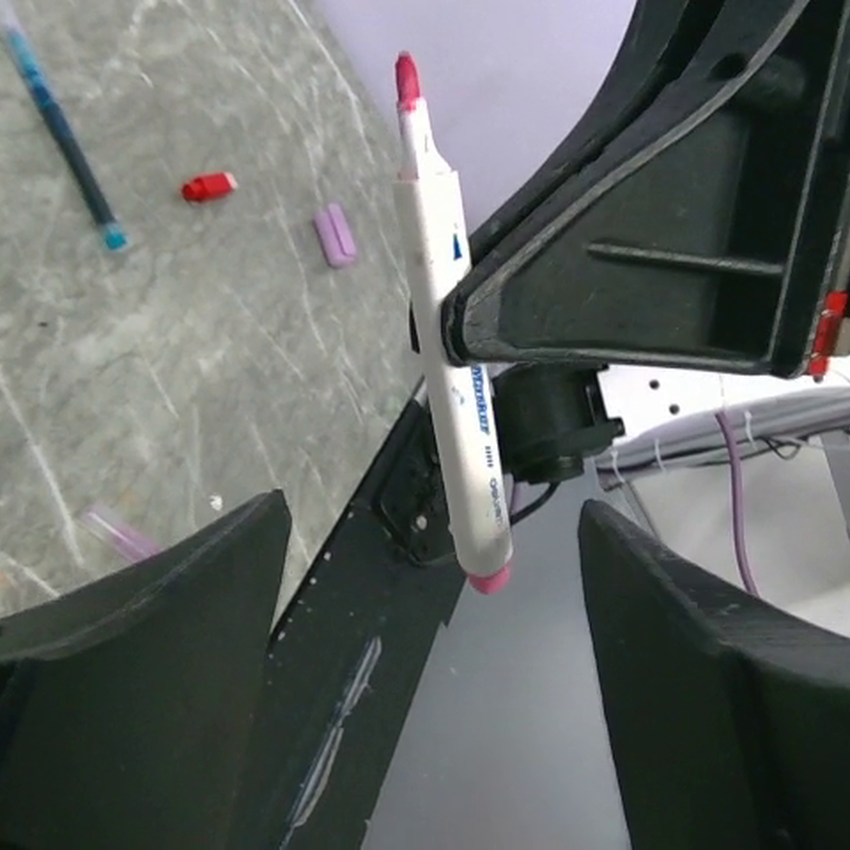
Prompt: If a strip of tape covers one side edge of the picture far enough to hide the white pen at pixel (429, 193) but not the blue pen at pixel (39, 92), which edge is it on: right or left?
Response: right

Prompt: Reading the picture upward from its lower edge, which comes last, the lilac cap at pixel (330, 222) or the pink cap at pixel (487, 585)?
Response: the lilac cap

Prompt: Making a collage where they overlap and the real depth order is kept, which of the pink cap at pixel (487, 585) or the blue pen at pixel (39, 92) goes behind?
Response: the blue pen

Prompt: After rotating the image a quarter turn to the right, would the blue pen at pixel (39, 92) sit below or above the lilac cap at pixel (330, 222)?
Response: above

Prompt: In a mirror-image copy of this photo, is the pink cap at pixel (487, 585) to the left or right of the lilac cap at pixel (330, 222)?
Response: left

